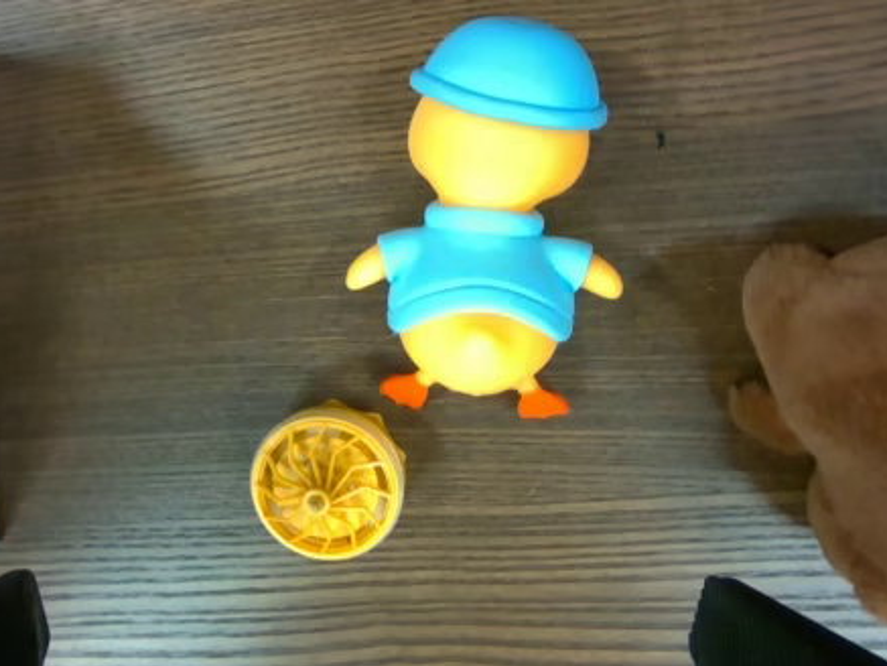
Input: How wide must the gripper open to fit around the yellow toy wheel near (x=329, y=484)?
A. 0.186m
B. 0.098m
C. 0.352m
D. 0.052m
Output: D.
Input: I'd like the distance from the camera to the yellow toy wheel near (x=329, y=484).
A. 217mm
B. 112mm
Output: A.
